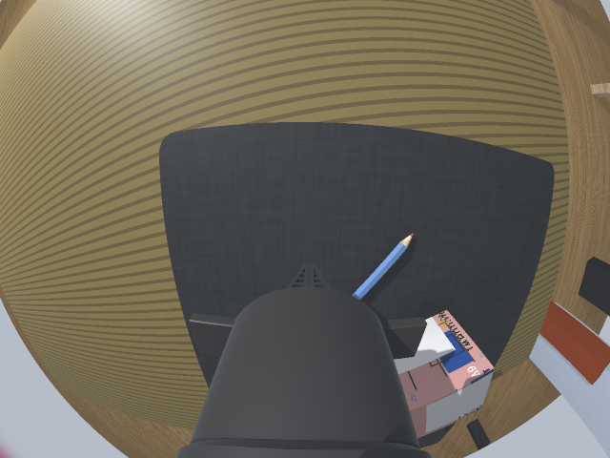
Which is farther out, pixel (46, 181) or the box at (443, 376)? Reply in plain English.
Pixel (46, 181) is the farther one.
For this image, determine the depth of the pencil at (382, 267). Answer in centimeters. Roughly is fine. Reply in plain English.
20 centimetres.
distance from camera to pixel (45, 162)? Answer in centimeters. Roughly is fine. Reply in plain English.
Roughly 17 centimetres.
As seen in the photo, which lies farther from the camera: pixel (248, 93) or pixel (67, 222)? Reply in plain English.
Pixel (67, 222) lies farther out.
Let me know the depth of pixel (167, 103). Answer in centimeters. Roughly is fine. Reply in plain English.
Depth: 17 centimetres.
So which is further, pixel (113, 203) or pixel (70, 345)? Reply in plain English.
That would be pixel (70, 345).
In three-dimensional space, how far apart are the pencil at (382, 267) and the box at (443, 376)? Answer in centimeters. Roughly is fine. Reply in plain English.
About 11 centimetres apart.
